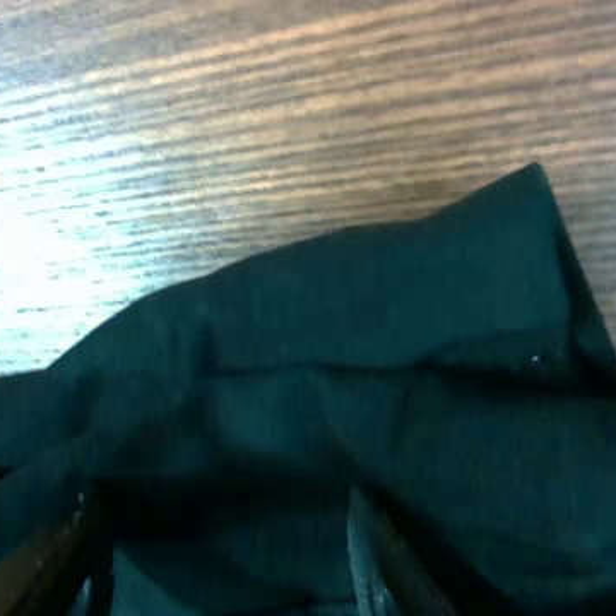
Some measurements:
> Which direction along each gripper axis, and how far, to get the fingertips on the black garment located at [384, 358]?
Right: 1.0 inches / up: 0.9 inches / forward: 0.5 inches
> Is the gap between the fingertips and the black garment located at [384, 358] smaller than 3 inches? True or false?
True
